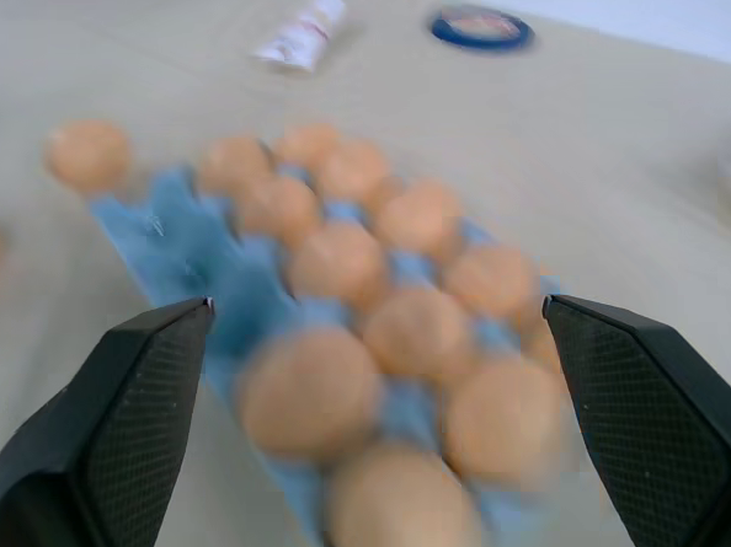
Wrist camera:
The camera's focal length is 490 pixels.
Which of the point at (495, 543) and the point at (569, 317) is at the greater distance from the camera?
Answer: the point at (495, 543)
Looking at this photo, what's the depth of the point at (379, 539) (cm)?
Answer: 13.6 cm
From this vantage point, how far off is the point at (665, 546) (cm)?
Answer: 6.6 cm
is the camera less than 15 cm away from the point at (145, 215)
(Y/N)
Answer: N
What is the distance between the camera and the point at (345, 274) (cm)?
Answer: 20.1 cm
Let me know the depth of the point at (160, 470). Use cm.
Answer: 7.3 cm
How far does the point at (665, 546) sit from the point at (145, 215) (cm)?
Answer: 25.9 cm
